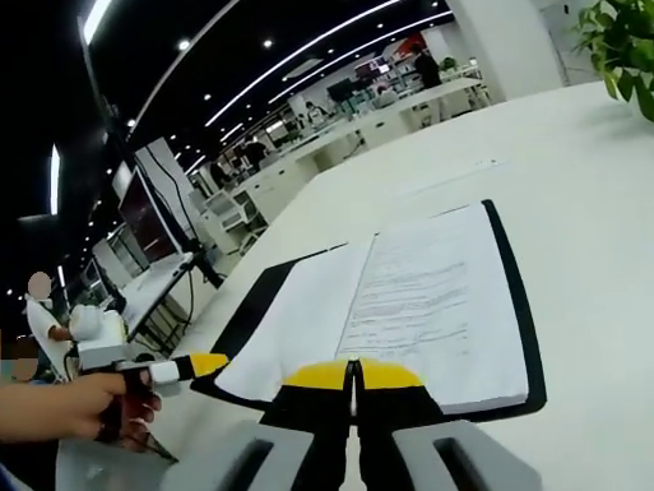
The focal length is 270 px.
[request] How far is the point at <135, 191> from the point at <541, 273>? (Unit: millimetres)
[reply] 787 millimetres
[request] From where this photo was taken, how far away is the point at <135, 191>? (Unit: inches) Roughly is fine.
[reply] 21 inches
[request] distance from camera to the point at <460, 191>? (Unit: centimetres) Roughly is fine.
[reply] 42 centimetres
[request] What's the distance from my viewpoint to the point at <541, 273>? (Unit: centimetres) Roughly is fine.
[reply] 21 centimetres
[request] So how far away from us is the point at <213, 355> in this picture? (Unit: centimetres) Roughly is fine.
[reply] 28 centimetres
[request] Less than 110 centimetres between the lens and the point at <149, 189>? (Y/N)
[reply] Y
